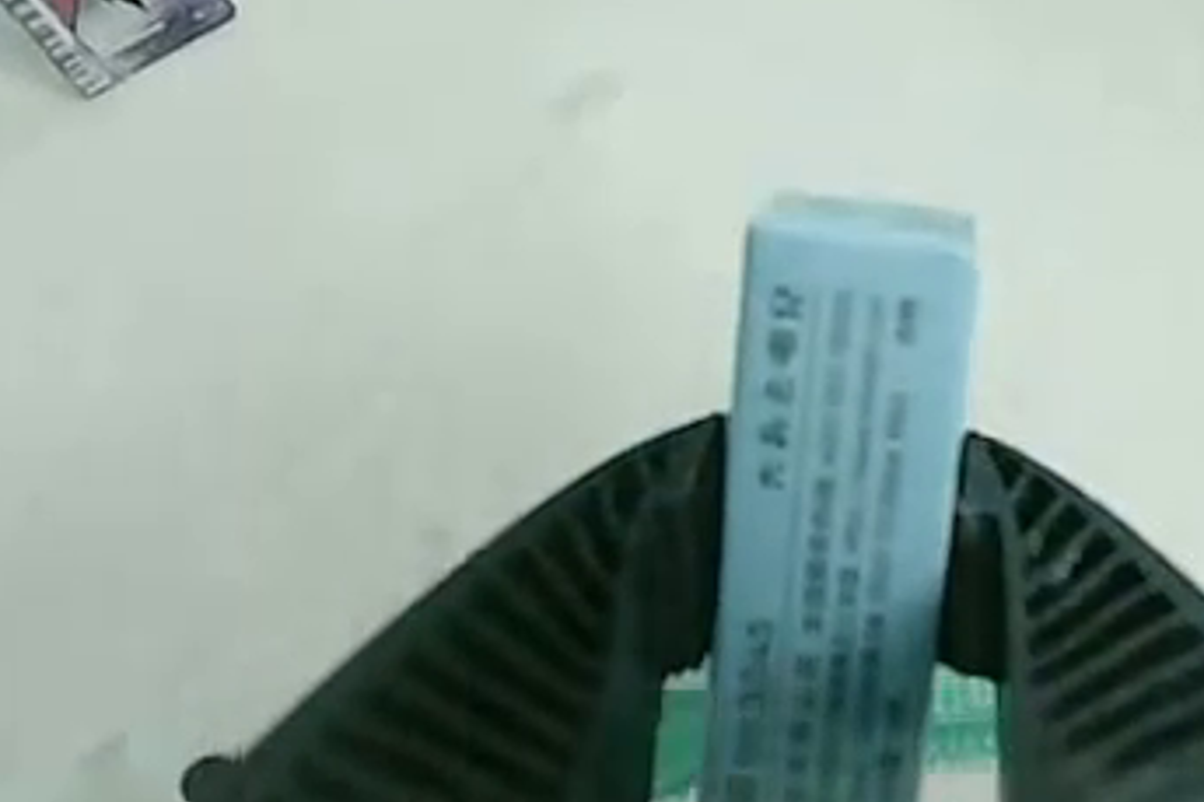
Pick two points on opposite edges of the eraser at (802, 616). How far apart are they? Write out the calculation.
Physical size: about 1.7 cm
Edge pixels: (718, 608), (937, 630)
Size in the image = sqrt((937 - 718)^2 + (630 - 608)^2) = 220 px
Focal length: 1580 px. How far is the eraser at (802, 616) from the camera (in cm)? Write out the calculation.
Depth = focal length * physical size / size in the image = 1580 * 1.7 / 220 = 12.2 cm
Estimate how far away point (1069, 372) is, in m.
0.370
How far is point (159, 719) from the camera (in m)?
0.294
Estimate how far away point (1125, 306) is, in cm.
38.5
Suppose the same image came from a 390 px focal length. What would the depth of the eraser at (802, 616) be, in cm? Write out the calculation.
Depth = focal length * physical size / size in the image = 390 * 1.7 / 220 = 3.0 cm
